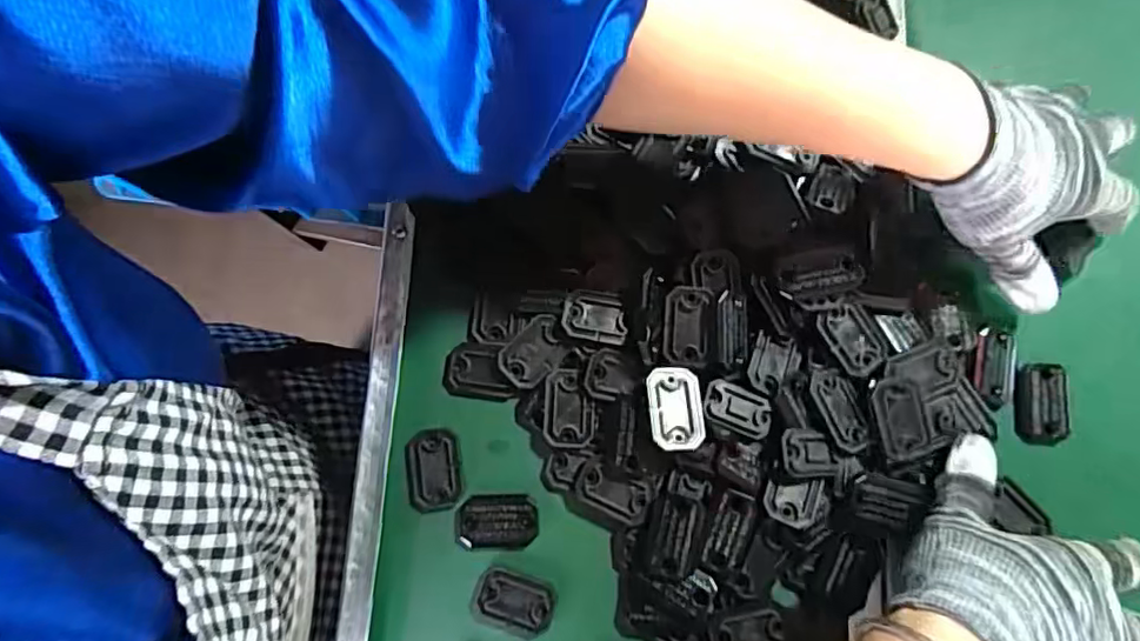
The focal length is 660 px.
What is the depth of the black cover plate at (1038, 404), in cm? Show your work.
Edges: (1042, 363), (1042, 446)
Actual size ≈ 4.6 cm
Size in the image = 446 − 363 = 83 px
Distance = focal length × actual size / size in the image = 660 × 4.6 / 83 = 36.6 cm
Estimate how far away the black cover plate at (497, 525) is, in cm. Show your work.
Edges: (454, 522), (539, 522)
Actual size ≈ 4.6 cm
Size in the image = 539 − 454 = 85 px
Distance = focal length × actual size / size in the image = 660 × 4.6 / 85 = 35.7 cm
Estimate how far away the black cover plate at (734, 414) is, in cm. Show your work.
Edges: (705, 397), (772, 422)
Actual size ≈ 3.7 cm
Size in the image = √((772 − 705)² + (422 − 397)²) = 72 px
Distance = focal length × actual size / size in the image = 660 × 3.7 / 72 = 33.9 cm
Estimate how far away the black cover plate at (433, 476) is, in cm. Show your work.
Edges: (433, 429), (433, 512)
Actual size ≈ 4.6 cm
Size in the image = 512 − 429 = 83 px
Distance = focal length × actual size / size in the image = 660 × 4.6 / 83 = 36.6 cm
